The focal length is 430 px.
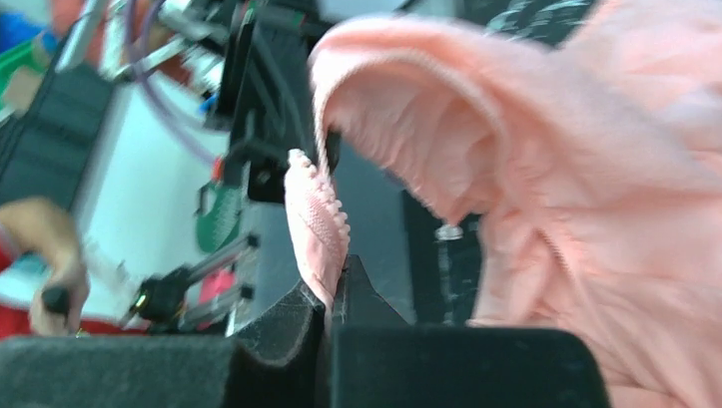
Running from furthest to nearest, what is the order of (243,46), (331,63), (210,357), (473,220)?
1. (473,220)
2. (243,46)
3. (331,63)
4. (210,357)

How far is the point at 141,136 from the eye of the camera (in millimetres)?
2357

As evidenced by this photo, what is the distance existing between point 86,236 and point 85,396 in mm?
2373

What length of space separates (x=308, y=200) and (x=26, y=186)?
234.3 centimetres

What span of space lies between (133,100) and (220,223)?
141.5 cm

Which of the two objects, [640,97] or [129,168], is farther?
[129,168]

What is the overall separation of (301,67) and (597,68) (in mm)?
351

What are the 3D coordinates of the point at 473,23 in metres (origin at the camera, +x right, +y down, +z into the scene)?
(0.161, -0.257, 0.619)

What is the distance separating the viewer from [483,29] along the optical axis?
0.600 m

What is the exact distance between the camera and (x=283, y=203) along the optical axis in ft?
1.062

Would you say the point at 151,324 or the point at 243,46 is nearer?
the point at 243,46

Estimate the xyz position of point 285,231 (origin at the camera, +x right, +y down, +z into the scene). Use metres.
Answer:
(-0.142, 0.053, 0.810)

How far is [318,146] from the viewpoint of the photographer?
169 millimetres

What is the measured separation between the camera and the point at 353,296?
0.101 m

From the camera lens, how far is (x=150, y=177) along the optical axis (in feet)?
7.581

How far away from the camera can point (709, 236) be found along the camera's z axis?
290 millimetres

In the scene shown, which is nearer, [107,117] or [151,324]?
[151,324]

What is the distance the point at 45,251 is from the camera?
86.2 cm

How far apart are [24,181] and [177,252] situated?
73.9 cm

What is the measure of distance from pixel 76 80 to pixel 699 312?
267.4 centimetres

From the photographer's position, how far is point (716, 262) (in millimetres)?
287

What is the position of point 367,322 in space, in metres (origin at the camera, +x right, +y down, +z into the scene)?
(0.001, 0.023, 0.085)

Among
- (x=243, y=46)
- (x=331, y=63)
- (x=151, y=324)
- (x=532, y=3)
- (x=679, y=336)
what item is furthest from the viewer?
(x=151, y=324)
